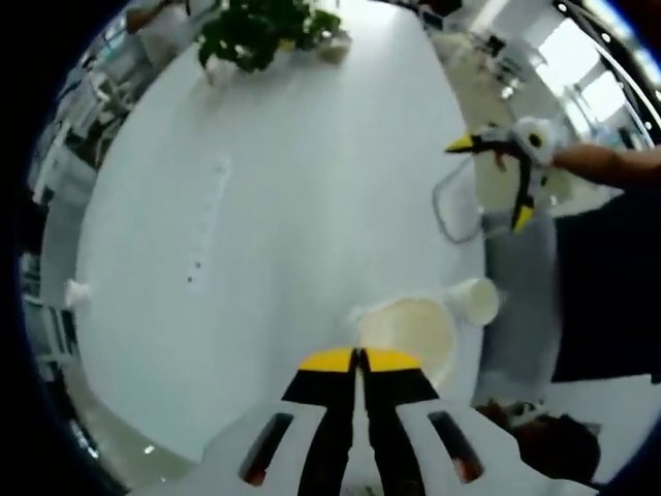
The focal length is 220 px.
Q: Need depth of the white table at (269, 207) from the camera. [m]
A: That's 0.382 metres.
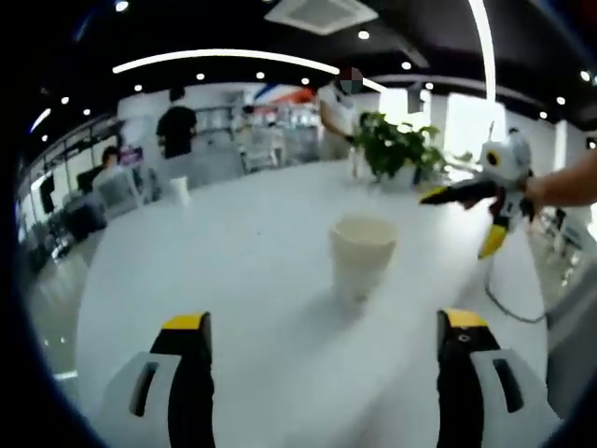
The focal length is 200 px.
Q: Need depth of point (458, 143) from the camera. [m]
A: That's 3.701 metres.
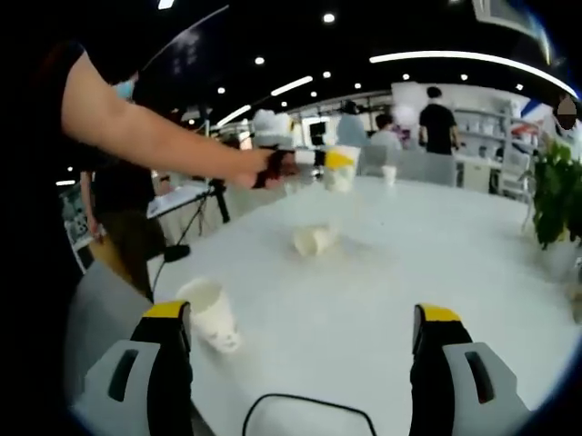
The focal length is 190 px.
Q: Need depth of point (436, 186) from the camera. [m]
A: That's 0.825 metres.
